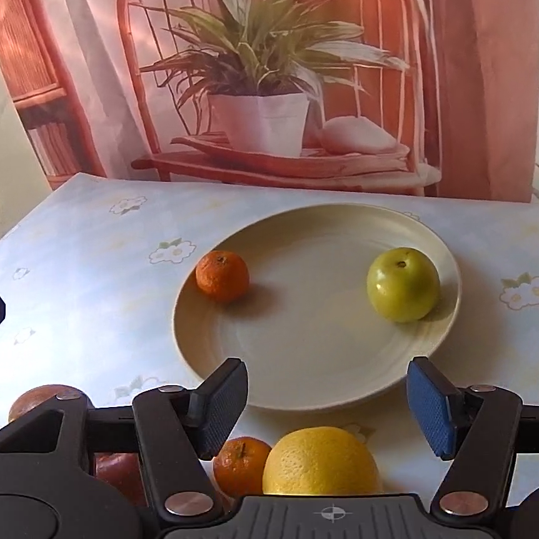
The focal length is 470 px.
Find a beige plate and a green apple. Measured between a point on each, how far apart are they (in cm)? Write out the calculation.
Beige plate: at (309, 335), depth ≈ 30.8 cm
Green apple: at (402, 279), depth ≈ 28.3 cm
Difference across the image ≈ 6.9 cm
Depth difference = 30.8 - 28.3 = 2.5 cm
Distance = √(difference across the image² + depth difference²) = √(6.9² + 2.5²) = 7.3 cm
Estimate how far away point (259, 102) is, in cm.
54.0
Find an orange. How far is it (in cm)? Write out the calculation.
Location: (222, 273)
Edge pixels: (198, 288), (245, 264)
Apparent size = √((245 - 198)² + (288 - 264)²) = 53 px
Physical size ≈ 3.8 cm
Distance from the camera = focal length × physical size / apparent size = 470 × 3.8 / 53 = 33.7 cm
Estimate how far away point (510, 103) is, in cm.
45.1
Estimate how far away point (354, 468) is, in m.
0.19
